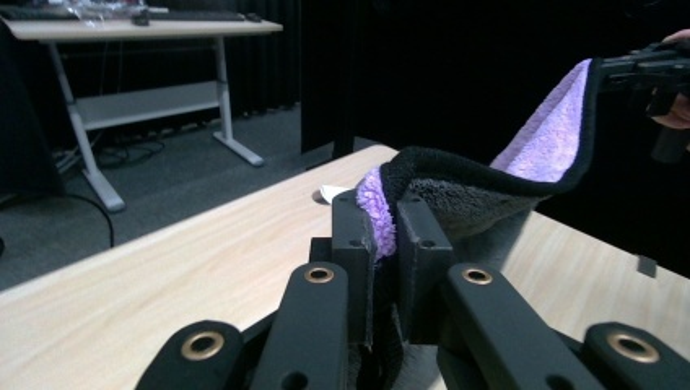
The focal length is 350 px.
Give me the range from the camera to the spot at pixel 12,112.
approximately 1.29 meters
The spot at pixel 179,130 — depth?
approximately 2.50 meters
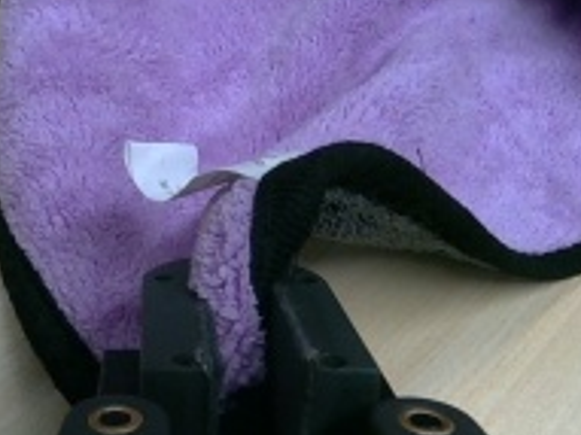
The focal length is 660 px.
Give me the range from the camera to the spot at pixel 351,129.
approximately 0.21 meters
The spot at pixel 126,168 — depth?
approximately 0.17 meters
